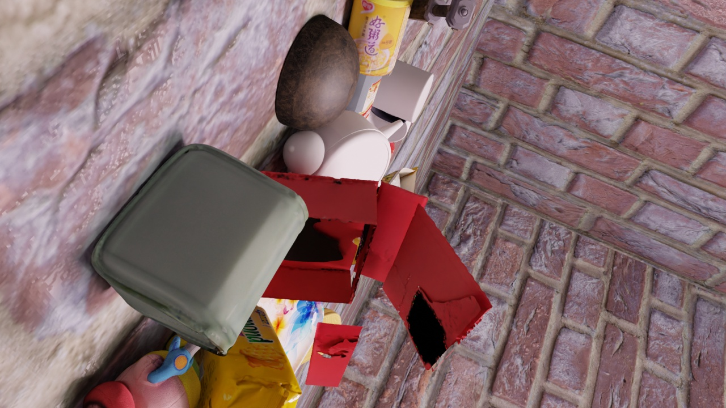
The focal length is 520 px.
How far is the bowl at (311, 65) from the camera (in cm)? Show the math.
Endpoints: (334, 21), (298, 130)
Actual span ≈ 12.2 cm
Span in pixels = sqrt((334 - 298)^2 + (130 - 21)^2) = 115 px
Depth = focal length * actual span / span in pixels = 520 * 12.2 / 115 = 55.2 cm
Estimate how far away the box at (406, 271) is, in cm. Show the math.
Endpoints: (262, 295), (486, 295)
Actual span ≈ 25.9 cm
Span in pixels = 486 - 262 = 224 px
Depth = focal length * actual span / span in pixels = 520 * 25.9 / 224 = 60.1 cm
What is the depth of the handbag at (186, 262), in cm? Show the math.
Endpoints: (242, 162), (149, 318)
Actual span ≈ 13.2 cm
Span in pixels = sqrt((242 - 149)^2 + (318 - 162)^2) = 182 px
Depth = focal length * actual span / span in pixels = 520 * 13.2 / 182 = 37.7 cm
